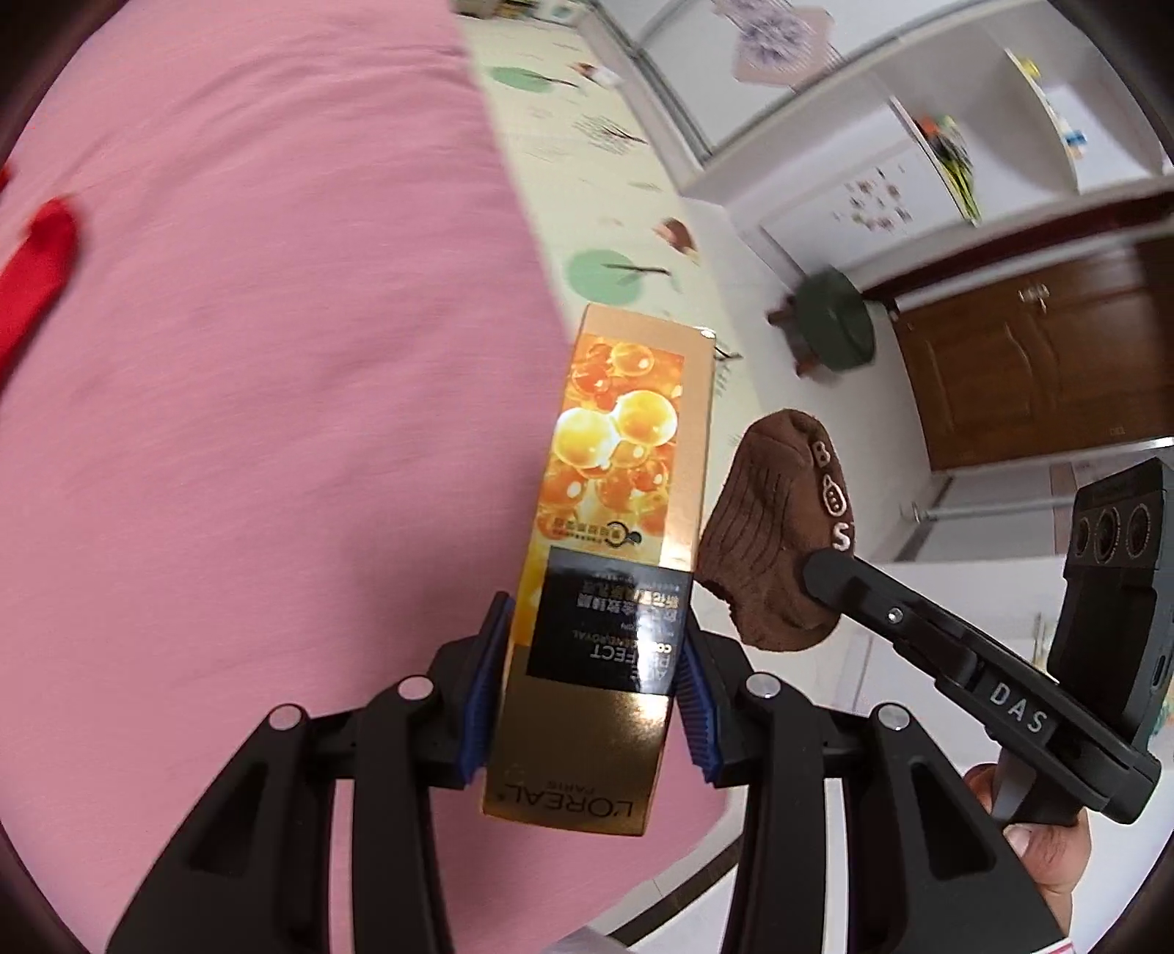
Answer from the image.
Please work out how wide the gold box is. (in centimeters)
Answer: 3.7 cm
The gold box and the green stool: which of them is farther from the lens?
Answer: the green stool
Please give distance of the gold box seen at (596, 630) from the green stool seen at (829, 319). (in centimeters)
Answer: 130.3 cm
